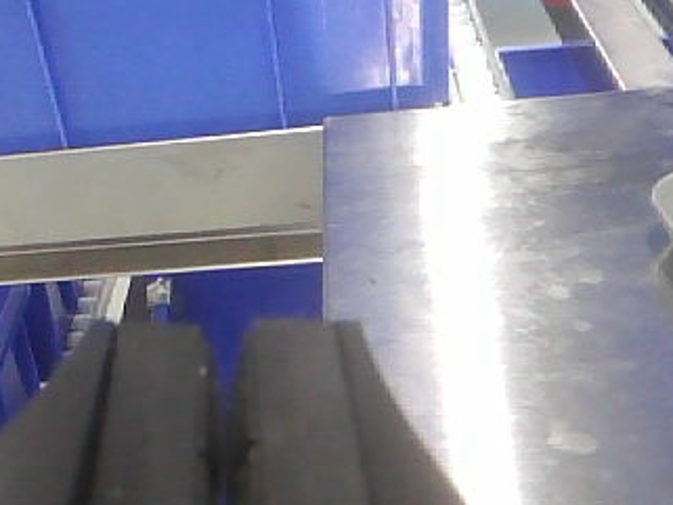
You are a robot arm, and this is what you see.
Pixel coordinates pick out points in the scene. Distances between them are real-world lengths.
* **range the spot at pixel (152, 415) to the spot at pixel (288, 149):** 20.5 in.
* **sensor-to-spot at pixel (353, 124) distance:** 22.9 in.
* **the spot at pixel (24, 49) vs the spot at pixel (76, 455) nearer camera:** The spot at pixel (76, 455).
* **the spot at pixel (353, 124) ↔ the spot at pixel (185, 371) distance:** 18.9 in.
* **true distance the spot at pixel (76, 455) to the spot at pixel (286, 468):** 0.7 in.
